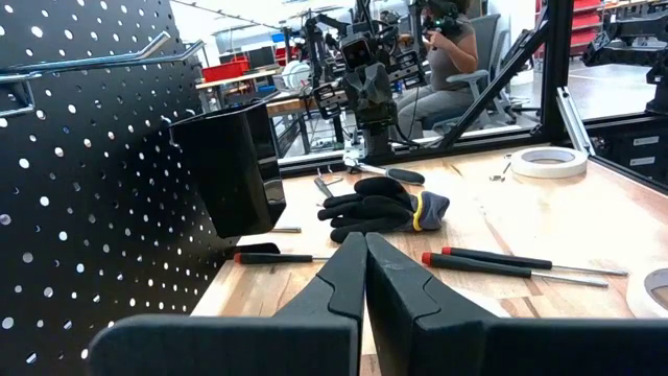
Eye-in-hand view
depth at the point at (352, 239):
9.9 centimeters
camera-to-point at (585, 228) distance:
40.4 centimeters
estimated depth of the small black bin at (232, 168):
34.8 centimeters
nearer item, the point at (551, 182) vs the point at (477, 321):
The point at (477, 321)
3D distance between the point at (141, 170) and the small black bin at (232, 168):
8.2 centimeters
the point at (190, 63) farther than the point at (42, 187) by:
19.6 centimeters
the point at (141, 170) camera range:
30.6 centimeters
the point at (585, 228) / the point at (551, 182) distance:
14.9 centimeters
